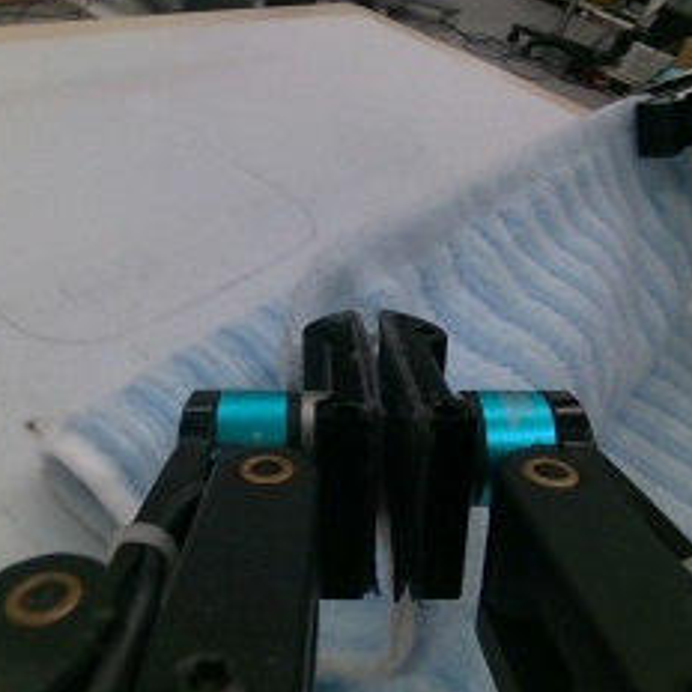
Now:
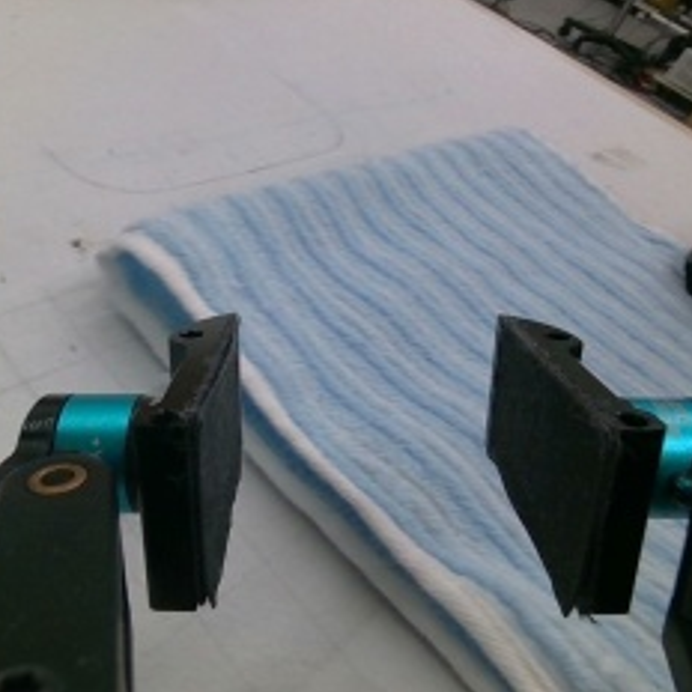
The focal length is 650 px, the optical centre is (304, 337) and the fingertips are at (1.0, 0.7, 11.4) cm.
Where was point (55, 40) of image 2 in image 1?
out of view
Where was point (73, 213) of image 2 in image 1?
[24, 383]
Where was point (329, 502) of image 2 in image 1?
out of view
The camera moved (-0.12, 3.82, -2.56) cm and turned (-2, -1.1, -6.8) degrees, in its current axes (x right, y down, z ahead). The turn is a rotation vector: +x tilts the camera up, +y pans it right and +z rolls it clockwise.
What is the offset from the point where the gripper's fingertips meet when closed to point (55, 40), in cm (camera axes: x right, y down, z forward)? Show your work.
Same point in image 1: out of view, so can't triangulate
Depth ≈ 29.3 cm
Right of the camera ≈ -11.4 cm
Down from the camera ≈ -13.5 cm
Offset = (right, down, depth) − fingertips = (-11.4, -13.5, 29.3) − (1.0, 0.7, 11.4) = (-12.4, -14.2, 17.9) cm
Would the fingertips close on that exact spot? no
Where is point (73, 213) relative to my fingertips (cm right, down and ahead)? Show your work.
Same point in image 1: (24, 383)
Lens distortion: small
Corrected for the turn = (24, 383) rotated by (2, 1.1, 6.8) degrees = (37, 328)
Shift in y = 328 − 213 = 115 px
Pixels from centre = 328 − 337 = -9 px
Depth = (focal length × move down − pixels from centre × move ahead) / shift = (650 × 3.82 − (-9) × (-2.56)) / 115 = (2483 − 23.04) / 115 = 2459.96 / 115 = 21.4 cm
Right of the camera = (x − centre x) × depth / focal length = (73 − 304) × 21.4 / 650 = -7.6 cm
Down from the camera = (y − centre y) × depth / focal length = (213 − 337) × 21.4 / 650 = -4.1 cm
Offset = (right, down, depth) − fingertips = (-7.6, -4.1, 21.4) − (1.0, 0.7, 11.4) = (-8.6, -4.8, 10.0) cm
Would the fingertips close on that exact spot? no
